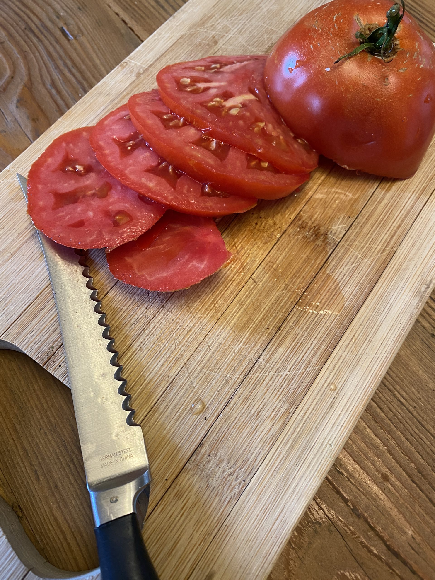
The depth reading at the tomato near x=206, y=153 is 23.5 cm.
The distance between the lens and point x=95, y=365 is 22.4 cm.
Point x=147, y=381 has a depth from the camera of 23.6 cm.
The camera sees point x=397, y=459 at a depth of 25.8 cm.
